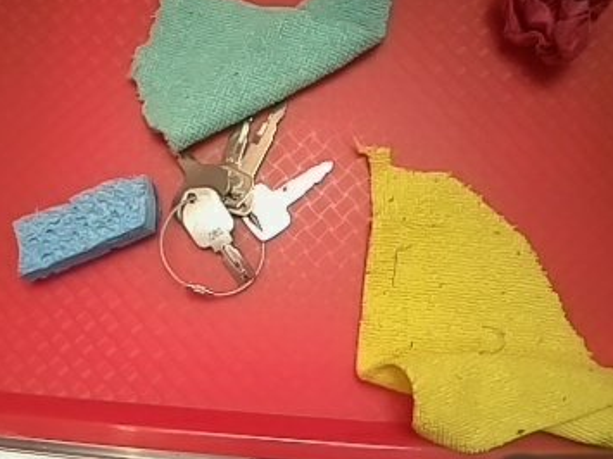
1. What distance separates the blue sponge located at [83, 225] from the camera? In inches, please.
Close to 10.7 inches.
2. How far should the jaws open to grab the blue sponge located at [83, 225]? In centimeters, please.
Around 3.1 centimeters, I'd say.
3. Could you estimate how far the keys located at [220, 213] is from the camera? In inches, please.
Around 10.9 inches.
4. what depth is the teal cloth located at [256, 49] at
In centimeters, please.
The depth is 28.3 centimeters.
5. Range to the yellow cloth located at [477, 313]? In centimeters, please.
The yellow cloth located at [477, 313] sits about 27.1 centimeters away.
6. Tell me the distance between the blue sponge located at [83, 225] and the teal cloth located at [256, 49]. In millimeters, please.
~123 millimeters
